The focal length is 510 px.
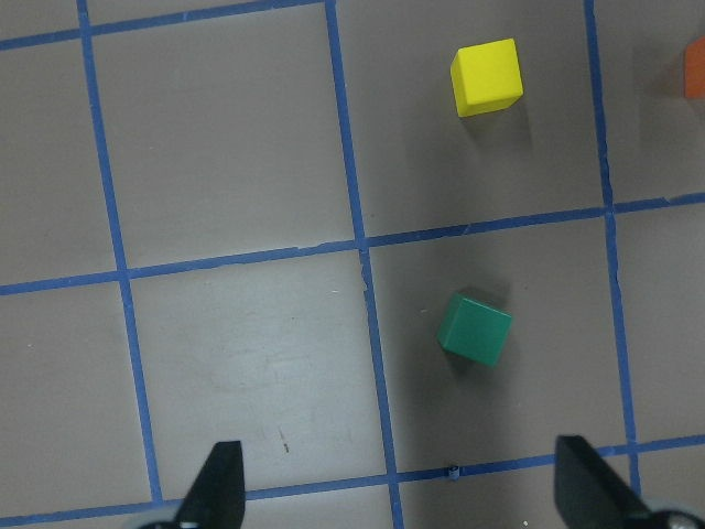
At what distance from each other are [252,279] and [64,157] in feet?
0.719

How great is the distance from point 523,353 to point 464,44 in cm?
30.3

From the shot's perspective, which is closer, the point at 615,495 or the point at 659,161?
the point at 615,495

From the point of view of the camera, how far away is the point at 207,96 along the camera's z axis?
493 mm

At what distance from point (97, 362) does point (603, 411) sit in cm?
50.5

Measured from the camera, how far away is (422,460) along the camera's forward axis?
20.11 inches

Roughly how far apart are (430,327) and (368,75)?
25.1cm

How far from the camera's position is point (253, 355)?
50.8 centimetres

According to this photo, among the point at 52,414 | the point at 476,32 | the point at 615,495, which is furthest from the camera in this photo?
the point at 52,414

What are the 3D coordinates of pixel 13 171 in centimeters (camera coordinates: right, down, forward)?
(-33.6, -9.4, 50.1)

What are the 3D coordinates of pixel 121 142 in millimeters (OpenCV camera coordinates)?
(-228, -121, 497)

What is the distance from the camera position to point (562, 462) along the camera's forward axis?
14.0cm

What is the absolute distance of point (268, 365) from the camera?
50.9cm

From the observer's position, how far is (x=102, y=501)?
520mm

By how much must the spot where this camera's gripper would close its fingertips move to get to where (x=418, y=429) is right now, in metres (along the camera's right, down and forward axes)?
(0.050, 0.105, 0.349)

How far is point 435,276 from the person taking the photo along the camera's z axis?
0.499 metres

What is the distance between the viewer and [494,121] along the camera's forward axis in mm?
489

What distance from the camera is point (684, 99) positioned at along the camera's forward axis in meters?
0.485

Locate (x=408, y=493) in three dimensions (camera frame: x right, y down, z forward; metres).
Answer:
(0.053, 0.228, 0.513)

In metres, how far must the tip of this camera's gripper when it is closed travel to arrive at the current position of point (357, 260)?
0.346

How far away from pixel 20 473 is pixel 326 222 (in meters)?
0.406

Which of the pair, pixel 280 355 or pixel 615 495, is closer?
pixel 615 495

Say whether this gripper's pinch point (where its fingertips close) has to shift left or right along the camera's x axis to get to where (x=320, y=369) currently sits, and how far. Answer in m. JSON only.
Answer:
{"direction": "left", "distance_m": 0.048}

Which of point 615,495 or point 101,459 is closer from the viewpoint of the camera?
point 615,495

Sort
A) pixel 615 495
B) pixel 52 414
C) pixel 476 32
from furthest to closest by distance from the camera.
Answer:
pixel 52 414
pixel 476 32
pixel 615 495

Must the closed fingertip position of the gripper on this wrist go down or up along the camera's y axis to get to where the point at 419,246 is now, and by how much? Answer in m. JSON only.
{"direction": "up", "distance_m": 0.077}

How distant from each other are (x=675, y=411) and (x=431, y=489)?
0.254 metres
